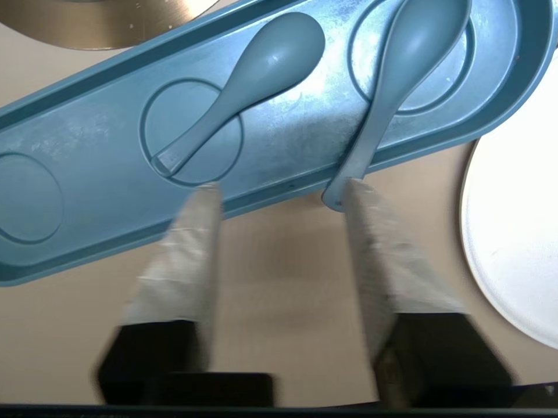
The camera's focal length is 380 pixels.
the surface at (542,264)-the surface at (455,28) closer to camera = surface at (455,28)
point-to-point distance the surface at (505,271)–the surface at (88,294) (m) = 0.33
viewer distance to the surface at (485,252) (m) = 0.29
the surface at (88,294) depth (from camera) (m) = 0.31
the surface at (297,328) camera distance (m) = 0.31
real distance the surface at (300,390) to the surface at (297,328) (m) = 0.06
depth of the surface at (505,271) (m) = 0.29
